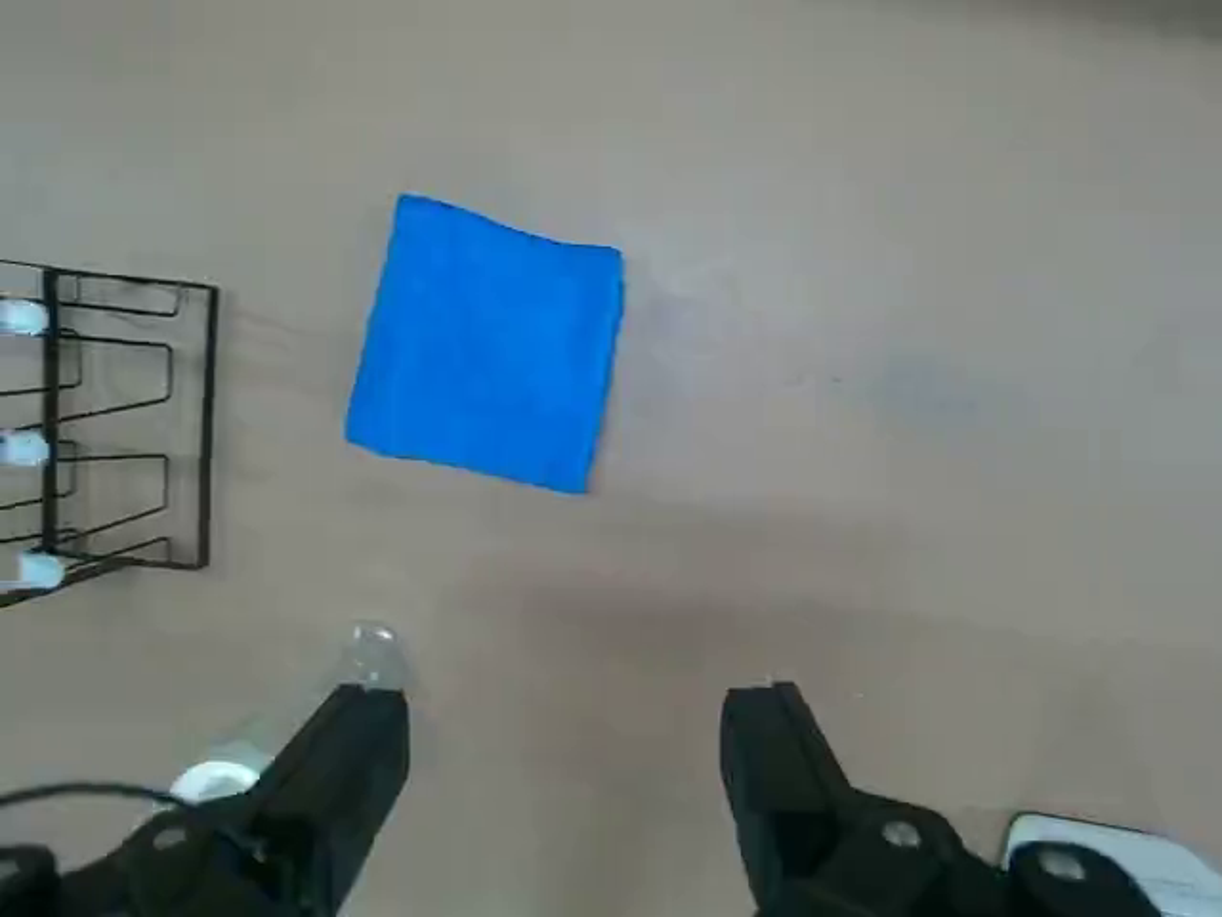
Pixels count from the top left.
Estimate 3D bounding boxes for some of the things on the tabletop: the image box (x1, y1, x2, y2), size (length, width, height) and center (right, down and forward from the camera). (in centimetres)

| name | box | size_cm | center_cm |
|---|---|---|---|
| blue cloth | [348, 195, 622, 493] | [18.6, 18.4, 3.5] | [-8.9, -8.1, 55.7] |

